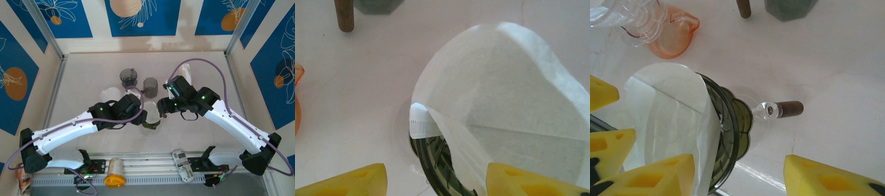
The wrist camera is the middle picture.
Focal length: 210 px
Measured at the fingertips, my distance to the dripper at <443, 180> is 0.6 cm.
